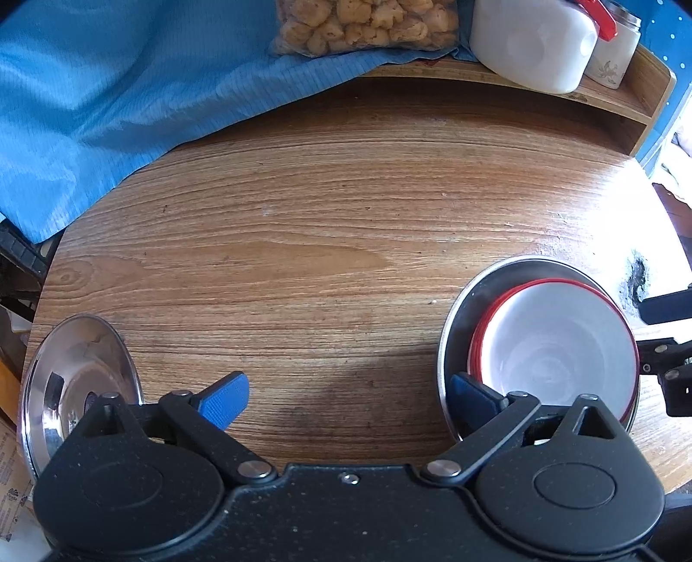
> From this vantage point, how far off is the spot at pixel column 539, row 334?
144 mm
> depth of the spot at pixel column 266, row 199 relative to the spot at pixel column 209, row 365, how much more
54 mm
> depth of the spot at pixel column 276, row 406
192 mm
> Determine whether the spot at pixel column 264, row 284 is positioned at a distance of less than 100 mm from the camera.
no
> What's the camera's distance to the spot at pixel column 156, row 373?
205 mm
